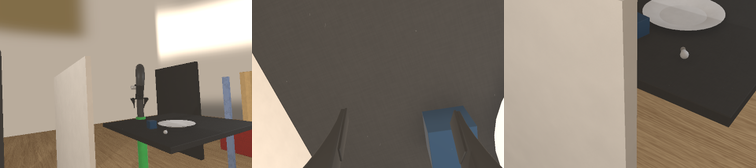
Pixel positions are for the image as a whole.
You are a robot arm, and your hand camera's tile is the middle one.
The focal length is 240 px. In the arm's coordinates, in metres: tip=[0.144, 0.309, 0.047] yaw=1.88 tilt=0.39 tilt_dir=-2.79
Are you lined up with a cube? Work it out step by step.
Cube: pixel (443, 137)
Going straight down, the gripper lands at: (395, 62)
Error right in the picture ≈ 0.053 m
Error up in the picture ≈ -0.067 m
Picture right, in the arm's axes = (cos(yaw), sin(yaw)) = (cos(1.88), sin(1.88)) = (-0.304, 0.953)
Picture up, in the arm's axes = (-sin(yaw), cos(yaw)) = (-0.953, -0.304)
Move = error right · picture right + error up · picture up = 0.053 · (-0.304, 0.953) + (-0.067) · (-0.953, -0.304) = (0.048, 0.071) m
New position = tip + move = (0.144, 0.309) + (0.048, 0.071) = (0.192, 0.380) m
Length of the move = √(0.048² + 0.071²) = 0.086 m
Lined up (within 0.02 m)? 0.086 ≥ 0.02, so no
